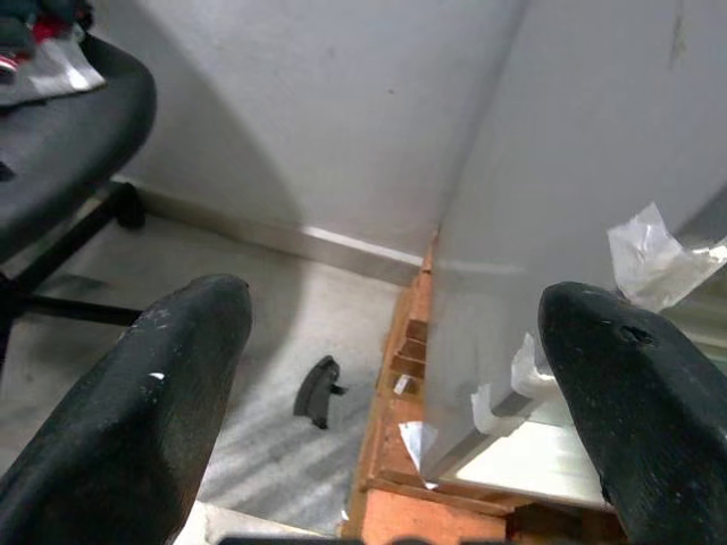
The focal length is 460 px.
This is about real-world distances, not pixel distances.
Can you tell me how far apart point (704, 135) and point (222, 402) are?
0.195 m

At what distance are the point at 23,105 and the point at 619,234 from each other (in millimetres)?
525

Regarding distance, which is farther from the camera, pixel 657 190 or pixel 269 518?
pixel 269 518

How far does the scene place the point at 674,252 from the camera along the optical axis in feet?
0.610

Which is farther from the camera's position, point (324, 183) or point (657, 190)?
point (324, 183)

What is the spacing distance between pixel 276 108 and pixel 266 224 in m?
0.258

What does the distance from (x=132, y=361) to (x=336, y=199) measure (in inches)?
30.79

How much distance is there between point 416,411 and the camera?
614 mm

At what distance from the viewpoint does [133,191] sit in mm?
906

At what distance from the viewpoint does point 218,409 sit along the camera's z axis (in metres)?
0.085

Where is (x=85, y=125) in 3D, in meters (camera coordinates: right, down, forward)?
(-0.284, -0.150, 0.465)

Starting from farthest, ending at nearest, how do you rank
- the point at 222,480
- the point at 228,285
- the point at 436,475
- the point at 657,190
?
the point at 222,480 → the point at 436,475 → the point at 657,190 → the point at 228,285

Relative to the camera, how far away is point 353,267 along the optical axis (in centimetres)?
94.8

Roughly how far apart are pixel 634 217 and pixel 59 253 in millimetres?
897

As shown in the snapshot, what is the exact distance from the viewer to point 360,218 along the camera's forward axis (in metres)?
0.852

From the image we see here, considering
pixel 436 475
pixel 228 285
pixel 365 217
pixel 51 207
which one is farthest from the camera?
pixel 365 217

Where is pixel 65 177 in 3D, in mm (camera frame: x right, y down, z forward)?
(-293, -93, 449)

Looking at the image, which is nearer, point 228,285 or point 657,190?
point 228,285

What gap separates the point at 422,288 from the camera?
751mm

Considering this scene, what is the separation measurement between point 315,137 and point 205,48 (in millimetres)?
202

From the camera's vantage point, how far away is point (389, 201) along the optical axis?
0.809 m

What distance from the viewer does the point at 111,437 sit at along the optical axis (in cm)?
5.5

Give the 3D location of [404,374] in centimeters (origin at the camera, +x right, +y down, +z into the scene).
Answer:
(6.9, 17.9, 81.6)
